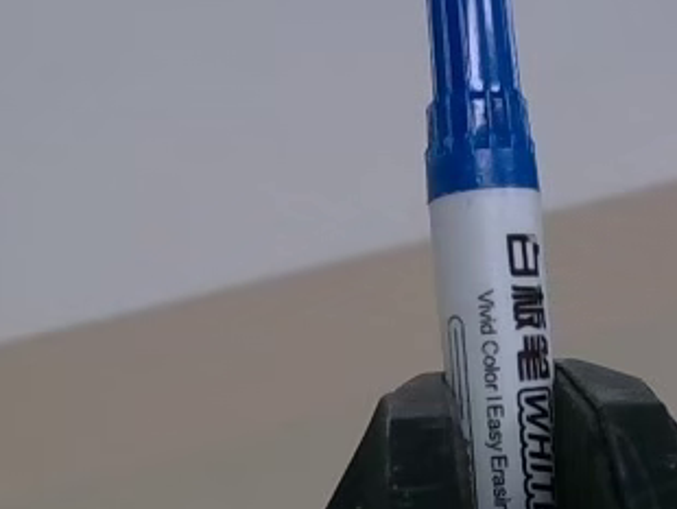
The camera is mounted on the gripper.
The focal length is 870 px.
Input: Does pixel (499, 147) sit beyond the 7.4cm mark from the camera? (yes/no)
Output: yes
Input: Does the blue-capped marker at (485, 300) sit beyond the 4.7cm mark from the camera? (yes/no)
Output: yes
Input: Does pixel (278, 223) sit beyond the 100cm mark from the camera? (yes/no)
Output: no
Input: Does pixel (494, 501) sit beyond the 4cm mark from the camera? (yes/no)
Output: yes
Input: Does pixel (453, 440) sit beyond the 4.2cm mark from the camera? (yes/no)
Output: yes
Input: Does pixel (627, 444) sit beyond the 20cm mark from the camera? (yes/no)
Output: no
